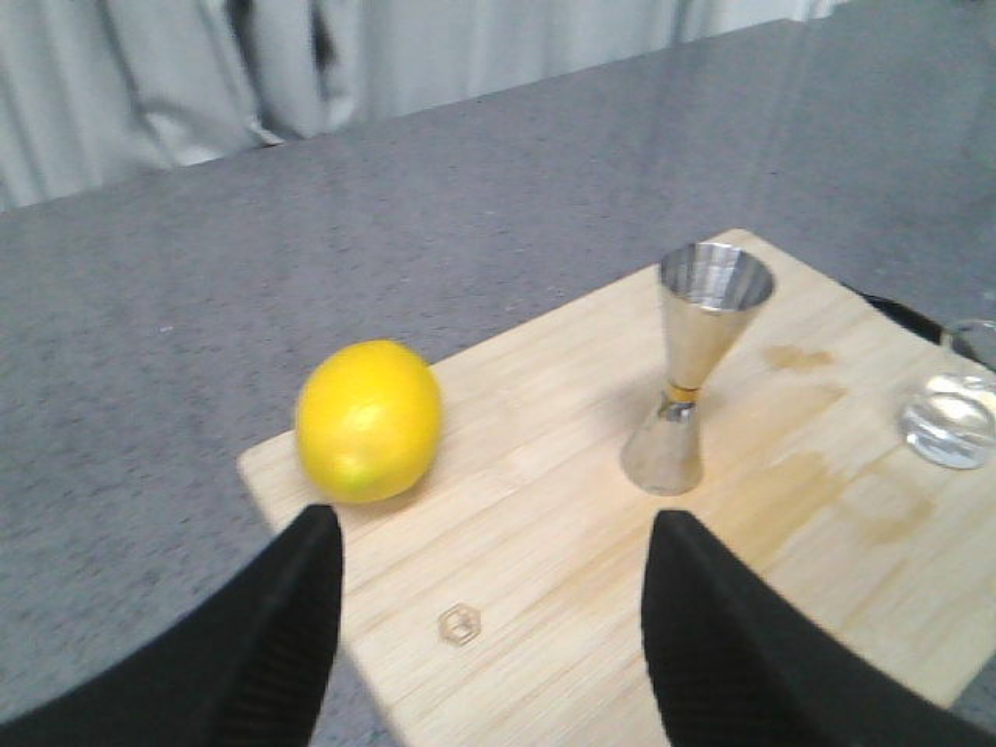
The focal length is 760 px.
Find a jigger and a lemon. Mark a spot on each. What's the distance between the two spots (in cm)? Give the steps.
Jigger: at (718, 287), depth ≈ 32.4 cm
Lemon: at (368, 403), depth ≈ 32.2 cm
Offset across the image ≈ 15.5 cm
Depth offset = 32.4 − 32.2 = 0.2 cm
Straight-line distance = √(offset across the image² + depth offset²) = √(15.5² + 0.2²) = 15.5 cm
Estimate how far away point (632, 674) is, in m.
0.30
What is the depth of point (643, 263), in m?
0.55
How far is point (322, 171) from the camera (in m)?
0.63
